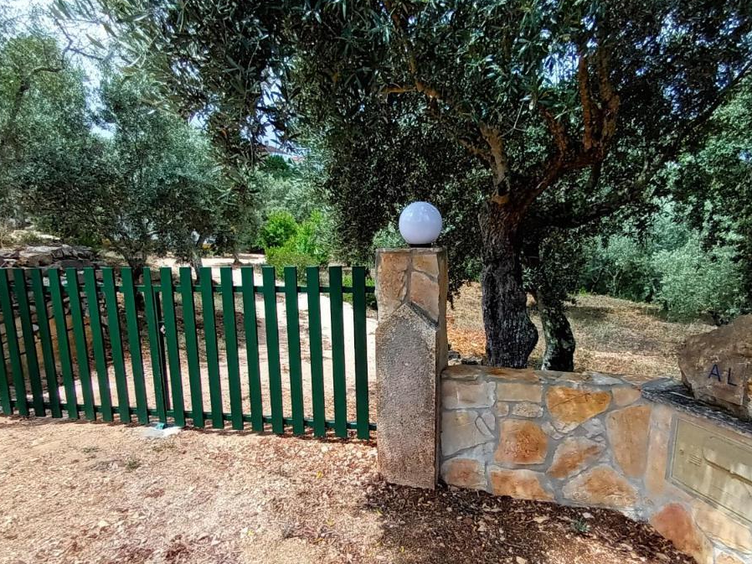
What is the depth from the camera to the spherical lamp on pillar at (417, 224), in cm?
244.1
